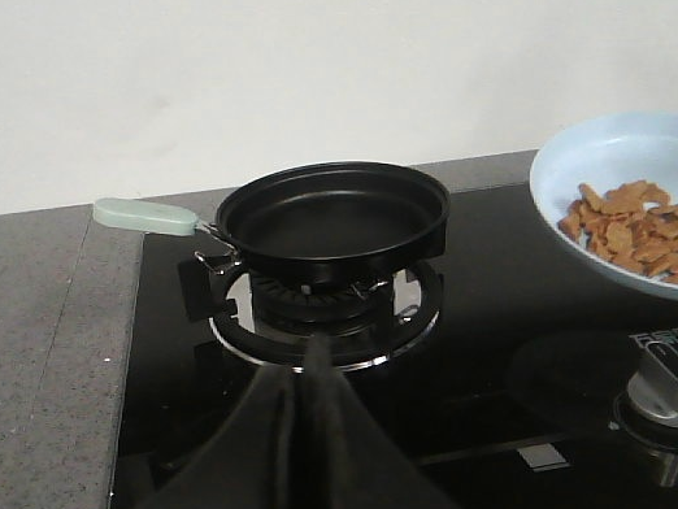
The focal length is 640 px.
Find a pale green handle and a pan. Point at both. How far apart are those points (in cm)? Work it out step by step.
Pale green handle: at (133, 214), depth ≈ 39.8 cm
Pan: at (338, 223), depth ≈ 48.6 cm
Difference in the image plane ≈ 13.3 cm
Depth difference = 48.6 - 39.8 = 8.8 cm
Total distance = √(difference in the image plane² + depth difference²) = √(13.3² + 8.8²) = 15.9 cm
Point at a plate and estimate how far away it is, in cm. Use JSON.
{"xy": [670, 149], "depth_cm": 46.4}
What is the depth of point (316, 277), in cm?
39.1
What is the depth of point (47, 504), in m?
0.351
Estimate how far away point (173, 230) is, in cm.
40.9
